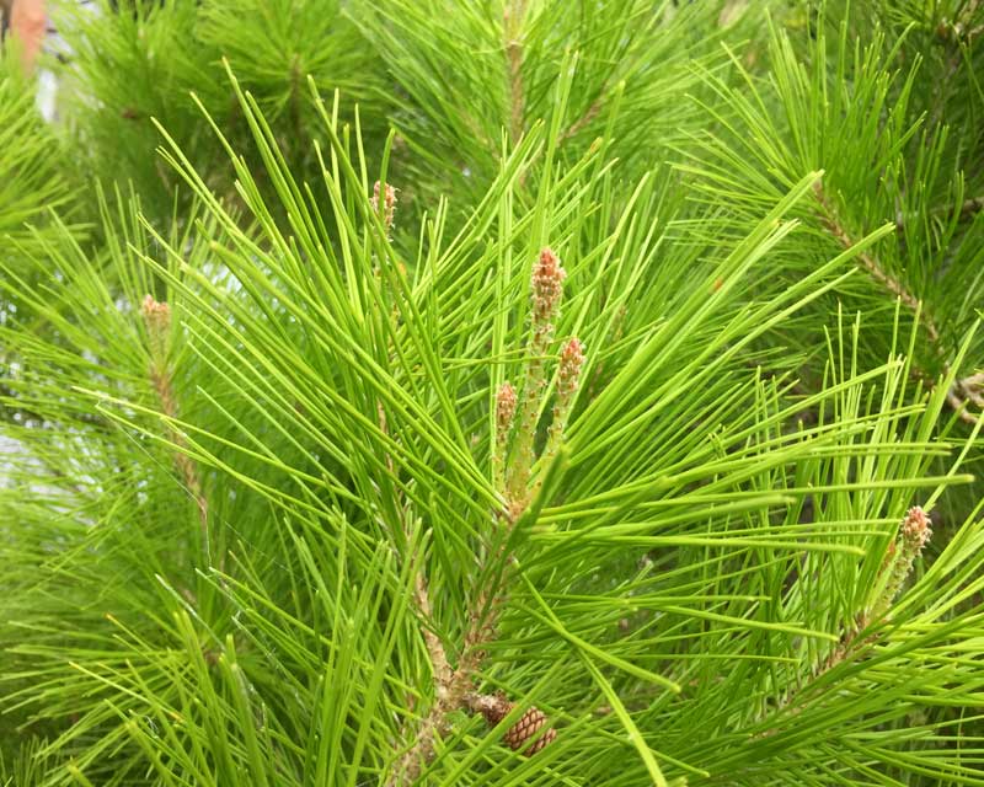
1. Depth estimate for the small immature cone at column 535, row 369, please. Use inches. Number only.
12.9
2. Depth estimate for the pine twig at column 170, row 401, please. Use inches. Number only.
19.7
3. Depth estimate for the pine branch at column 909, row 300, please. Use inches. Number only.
19.6
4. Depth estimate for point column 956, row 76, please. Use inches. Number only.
20.9
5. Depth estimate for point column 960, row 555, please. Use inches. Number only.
14.0
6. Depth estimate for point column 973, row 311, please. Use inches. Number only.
19.4
